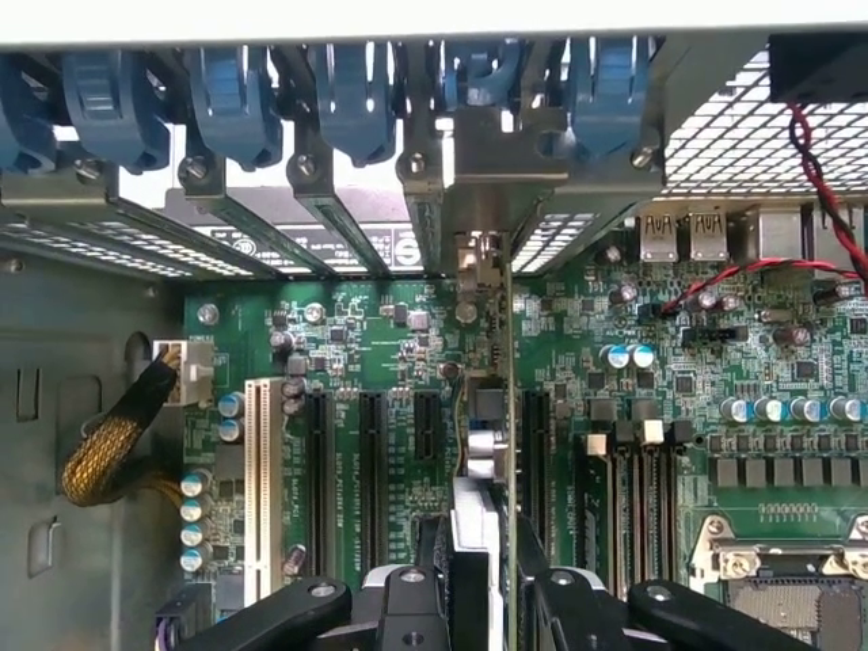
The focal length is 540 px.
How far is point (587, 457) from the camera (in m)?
0.188
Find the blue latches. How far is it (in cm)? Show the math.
Position in the image: (354, 102)
Endpoints: (318, 107), (391, 99)
Size in pixels = √((391 - 318)² + (107 - 99)²) = 73 px
True size ≈ 1.2 cm
Depth = focal length · true size / size in pixels = 540 · 1.2 / 73 = 8.9 cm
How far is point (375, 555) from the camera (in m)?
0.202
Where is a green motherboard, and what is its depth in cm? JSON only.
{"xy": [760, 353], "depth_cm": 20.3}
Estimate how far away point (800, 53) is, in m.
0.073
